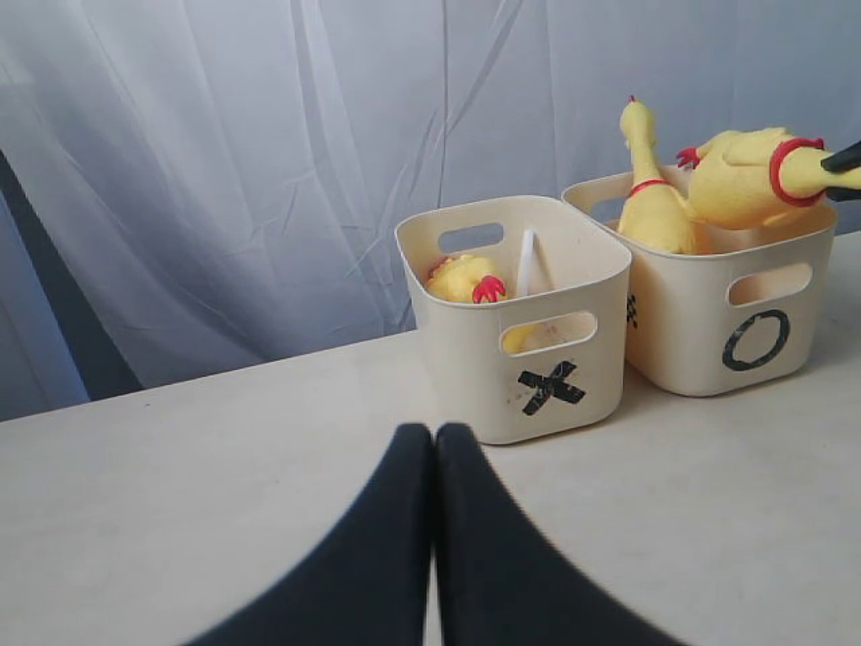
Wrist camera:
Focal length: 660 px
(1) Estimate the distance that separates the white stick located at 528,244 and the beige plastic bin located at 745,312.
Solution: 25.5 centimeters.
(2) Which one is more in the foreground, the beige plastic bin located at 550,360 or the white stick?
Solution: The beige plastic bin.
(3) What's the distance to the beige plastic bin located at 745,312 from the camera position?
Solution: 53.9 centimeters.
